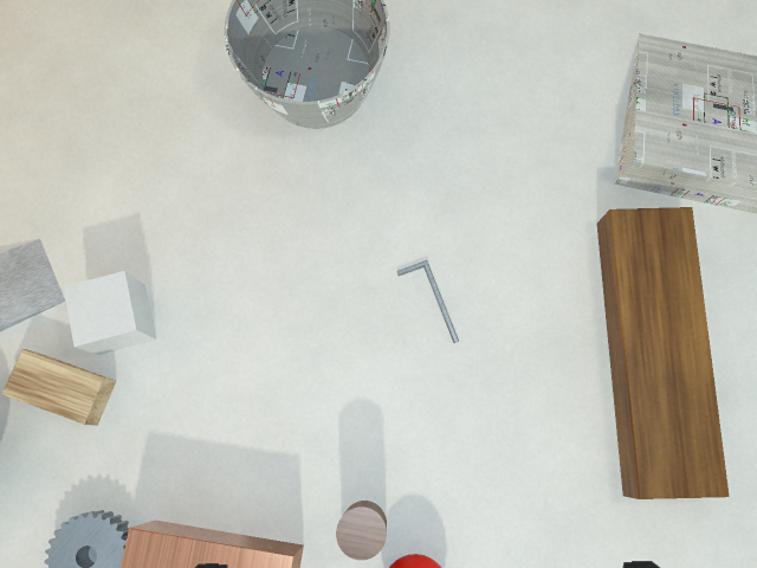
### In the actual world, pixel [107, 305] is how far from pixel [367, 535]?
20.7 centimeters

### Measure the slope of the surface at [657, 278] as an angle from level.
0 degrees

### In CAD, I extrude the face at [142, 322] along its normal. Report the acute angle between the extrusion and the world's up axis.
90 degrees

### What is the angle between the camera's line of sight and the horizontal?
77 degrees

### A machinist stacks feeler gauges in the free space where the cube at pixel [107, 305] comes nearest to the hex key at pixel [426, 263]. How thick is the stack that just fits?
16.4 centimeters

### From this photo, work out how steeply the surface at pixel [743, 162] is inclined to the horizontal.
19 degrees

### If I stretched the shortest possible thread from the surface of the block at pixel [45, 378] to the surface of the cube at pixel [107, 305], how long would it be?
1.2 centimeters

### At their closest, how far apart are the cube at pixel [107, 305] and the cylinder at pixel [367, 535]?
16.5 centimeters

